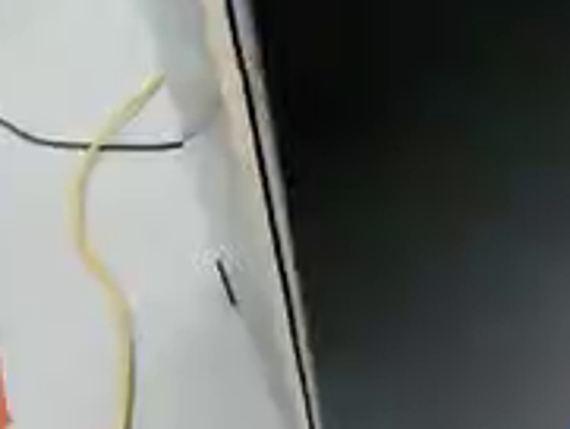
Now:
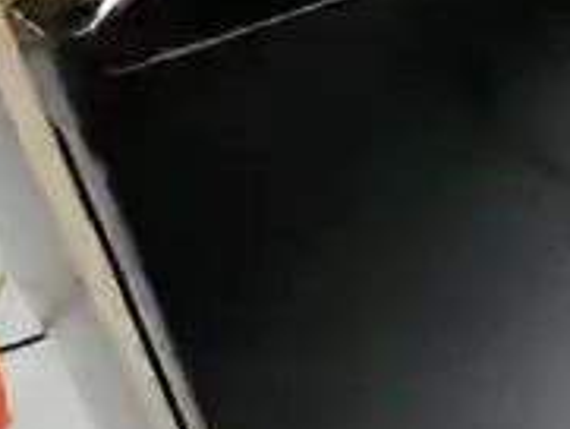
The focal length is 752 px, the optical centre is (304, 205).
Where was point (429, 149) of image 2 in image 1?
[567, 30]
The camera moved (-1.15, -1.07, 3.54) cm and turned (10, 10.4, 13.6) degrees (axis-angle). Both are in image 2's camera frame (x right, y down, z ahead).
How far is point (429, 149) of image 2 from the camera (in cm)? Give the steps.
In image 1: (567, 30)
Lens distortion: small
Corrected for the turn = (567, 30) rotated by (-10, -10.4, -13.6) degrees = (387, 131)
Shift in x = 387 - 429 = -42 px
Pixels from centre = 387 - 304 = 83 px
Depth = (focal length × move right - pixels from centre × move ahead) / shift = (752 × (-1.15) - 83 × 3.54) / (-42) = (-864.8 - 293.82) / (-42) = -1158.62 / (-42) = 27.6 cm
